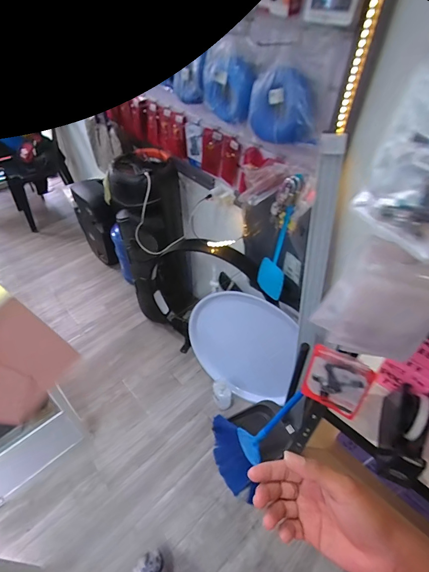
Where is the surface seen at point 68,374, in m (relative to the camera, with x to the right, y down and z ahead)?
(-0.681, 0.412, 1.499)

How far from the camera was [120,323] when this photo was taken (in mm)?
1742

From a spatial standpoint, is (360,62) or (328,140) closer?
(360,62)

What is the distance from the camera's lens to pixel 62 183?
238.0 centimetres

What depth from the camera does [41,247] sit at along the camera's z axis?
2.045 m

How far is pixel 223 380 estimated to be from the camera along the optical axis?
4.934 ft

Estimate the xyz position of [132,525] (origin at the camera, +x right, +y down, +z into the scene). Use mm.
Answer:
(-301, 882, 1185)

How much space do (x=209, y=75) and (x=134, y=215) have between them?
0.564m

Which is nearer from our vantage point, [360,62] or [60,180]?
[360,62]

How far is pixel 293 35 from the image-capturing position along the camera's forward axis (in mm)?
706

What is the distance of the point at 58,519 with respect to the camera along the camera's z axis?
116.9cm

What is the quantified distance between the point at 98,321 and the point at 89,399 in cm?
42.9

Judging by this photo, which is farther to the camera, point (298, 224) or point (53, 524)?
point (53, 524)

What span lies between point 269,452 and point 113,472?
2.061 feet

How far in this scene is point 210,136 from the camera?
1.065 metres

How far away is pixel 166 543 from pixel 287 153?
54.01 inches

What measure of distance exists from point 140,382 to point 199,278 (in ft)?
2.038

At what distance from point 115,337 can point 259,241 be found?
3.248ft

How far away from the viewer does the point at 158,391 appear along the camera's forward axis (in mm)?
1515

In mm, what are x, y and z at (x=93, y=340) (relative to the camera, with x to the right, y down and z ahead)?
(-618, 281, 1642)

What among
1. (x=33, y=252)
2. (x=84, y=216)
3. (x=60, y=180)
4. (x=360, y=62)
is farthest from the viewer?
(x=60, y=180)

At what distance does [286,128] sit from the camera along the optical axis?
0.786 meters

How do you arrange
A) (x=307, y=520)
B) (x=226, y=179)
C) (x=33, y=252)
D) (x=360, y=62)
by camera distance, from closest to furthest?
(x=307, y=520)
(x=360, y=62)
(x=226, y=179)
(x=33, y=252)
